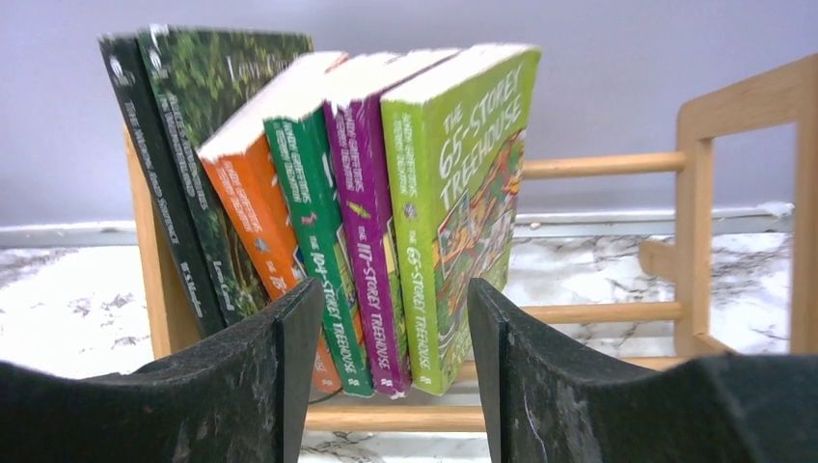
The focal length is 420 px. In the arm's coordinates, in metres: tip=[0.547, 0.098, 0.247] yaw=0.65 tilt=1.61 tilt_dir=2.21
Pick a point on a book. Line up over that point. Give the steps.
Book: pixel (455, 111)
Where the gripper would land: (427, 416)
Offset right in the image ≈ 0.031 m
Offset up in the image ≈ 0.088 m
Image right, in the arm's axes = (cos(yaw), sin(yaw)) = (cos(0.65), sin(0.65)) = (0.796, 0.605)
Image up, in the arm's axes = (-sin(yaw), cos(yaw)) = (-0.605, 0.796)
Move = offset right · image right + offset up · image up = 0.031 · (0.796, 0.605) + 0.088 · (-0.605, 0.796) = (-0.029, 0.089) m
Goal = tip + move = (0.547, 0.098) + (-0.029, 0.089) = (0.518, 0.187) m
Distance to move = √((-0.029)² + 0.089²) = 0.094 m
Lined up before the move (within 0.02 m)? 0.094 ≥ 0.02, so no
